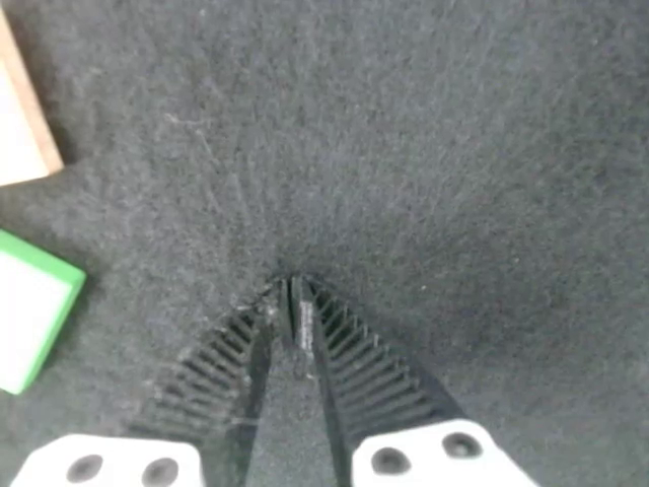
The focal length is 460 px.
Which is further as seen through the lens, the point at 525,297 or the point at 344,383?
the point at 525,297

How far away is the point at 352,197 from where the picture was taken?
0.12 m

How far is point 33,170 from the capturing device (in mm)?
106

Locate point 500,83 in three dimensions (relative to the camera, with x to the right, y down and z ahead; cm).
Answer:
(4.1, -3.5, 10.6)

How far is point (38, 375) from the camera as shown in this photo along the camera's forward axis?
135mm

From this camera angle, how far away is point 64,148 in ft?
0.36

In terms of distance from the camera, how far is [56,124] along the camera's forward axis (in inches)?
4.28

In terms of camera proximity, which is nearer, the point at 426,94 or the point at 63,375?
the point at 426,94

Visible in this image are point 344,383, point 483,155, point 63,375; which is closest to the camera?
point 344,383

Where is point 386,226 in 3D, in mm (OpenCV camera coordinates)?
(17, -2, 118)

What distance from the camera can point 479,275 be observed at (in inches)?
4.84

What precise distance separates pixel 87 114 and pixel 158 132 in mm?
17

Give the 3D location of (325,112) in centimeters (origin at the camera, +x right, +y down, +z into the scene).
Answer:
(0.1, -2.9, 10.7)

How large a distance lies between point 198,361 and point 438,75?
81 mm

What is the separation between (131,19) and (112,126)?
0.95 inches

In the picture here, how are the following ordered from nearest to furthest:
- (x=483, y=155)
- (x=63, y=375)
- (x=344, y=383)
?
(x=344, y=383) < (x=483, y=155) < (x=63, y=375)

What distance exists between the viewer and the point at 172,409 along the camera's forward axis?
0.08 m

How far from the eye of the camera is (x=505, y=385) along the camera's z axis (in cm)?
13.6

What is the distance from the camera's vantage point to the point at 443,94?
10.6 cm

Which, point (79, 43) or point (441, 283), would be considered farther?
point (441, 283)

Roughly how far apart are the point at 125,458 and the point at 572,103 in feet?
0.38

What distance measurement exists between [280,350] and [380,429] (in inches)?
2.02

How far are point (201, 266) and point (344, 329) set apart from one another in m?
0.04
